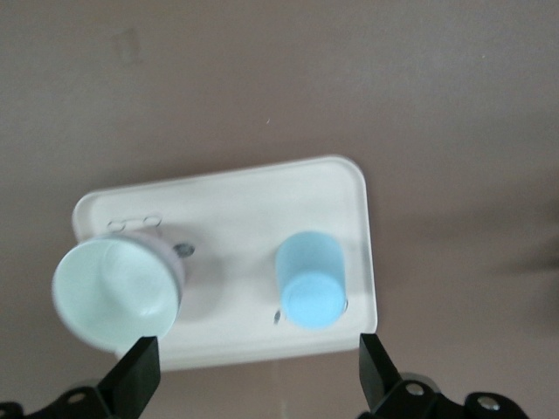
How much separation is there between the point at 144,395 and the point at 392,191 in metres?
0.288

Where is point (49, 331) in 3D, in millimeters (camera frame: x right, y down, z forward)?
(-279, 142, 402)

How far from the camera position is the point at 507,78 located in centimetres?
31.5

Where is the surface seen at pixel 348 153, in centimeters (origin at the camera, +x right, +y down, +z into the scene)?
(6.7, -6.0, 33.8)

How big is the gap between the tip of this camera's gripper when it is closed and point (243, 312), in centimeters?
23.1

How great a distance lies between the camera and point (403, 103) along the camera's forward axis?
0.324 metres

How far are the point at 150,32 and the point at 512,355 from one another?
0.523 m

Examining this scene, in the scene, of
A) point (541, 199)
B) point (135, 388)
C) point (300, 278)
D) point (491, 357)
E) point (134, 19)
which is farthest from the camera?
point (491, 357)

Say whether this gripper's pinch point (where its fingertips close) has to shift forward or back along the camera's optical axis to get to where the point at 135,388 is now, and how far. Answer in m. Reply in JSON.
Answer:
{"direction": "back", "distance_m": 0.038}

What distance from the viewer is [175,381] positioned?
1.365ft

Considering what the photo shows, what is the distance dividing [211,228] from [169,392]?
0.745ft

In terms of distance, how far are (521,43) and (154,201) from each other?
384 mm

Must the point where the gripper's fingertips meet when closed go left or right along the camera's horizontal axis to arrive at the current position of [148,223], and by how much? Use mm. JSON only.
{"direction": "left", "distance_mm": 133}

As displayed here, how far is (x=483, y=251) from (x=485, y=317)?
0.081 meters

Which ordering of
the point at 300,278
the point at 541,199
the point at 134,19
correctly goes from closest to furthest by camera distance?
the point at 300,278 → the point at 134,19 → the point at 541,199

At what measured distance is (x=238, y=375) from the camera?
411 mm

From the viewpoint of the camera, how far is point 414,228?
35.7cm

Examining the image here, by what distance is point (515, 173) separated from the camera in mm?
339

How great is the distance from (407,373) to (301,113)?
1.074 feet

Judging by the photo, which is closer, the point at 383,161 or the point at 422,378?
the point at 383,161

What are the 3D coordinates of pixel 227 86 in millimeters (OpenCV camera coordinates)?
(-52, -121, 324)

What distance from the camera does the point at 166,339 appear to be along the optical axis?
0.399m

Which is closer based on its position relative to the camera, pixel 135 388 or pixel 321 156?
pixel 135 388

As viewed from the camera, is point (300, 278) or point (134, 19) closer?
point (300, 278)

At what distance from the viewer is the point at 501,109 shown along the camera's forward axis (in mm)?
323

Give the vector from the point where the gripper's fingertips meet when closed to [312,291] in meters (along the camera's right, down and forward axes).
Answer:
(0.035, 0.003, 0.117)

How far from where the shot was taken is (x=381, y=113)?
32.7 cm
